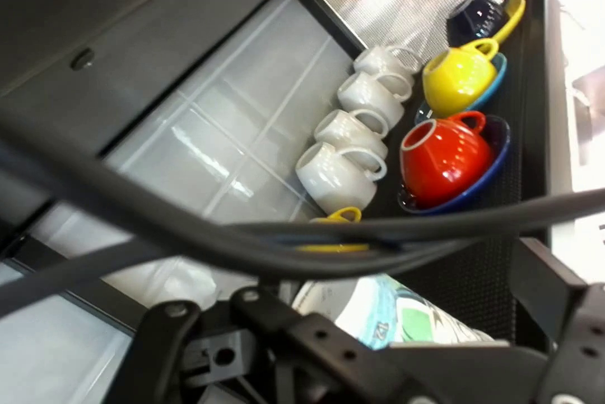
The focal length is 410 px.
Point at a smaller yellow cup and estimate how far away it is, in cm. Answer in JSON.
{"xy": [350, 212], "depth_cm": 54.2}
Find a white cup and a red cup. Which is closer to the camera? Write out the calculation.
White cup: at (338, 183), depth ≈ 56.5 cm
Red cup: at (445, 152), depth ≈ 39.9 cm
Depths: 39.9 < 56.5
Answer: red cup
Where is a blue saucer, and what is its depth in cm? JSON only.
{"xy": [497, 131], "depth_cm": 41.8}
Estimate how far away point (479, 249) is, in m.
0.35
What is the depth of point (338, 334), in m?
0.09
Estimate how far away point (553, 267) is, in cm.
13.2
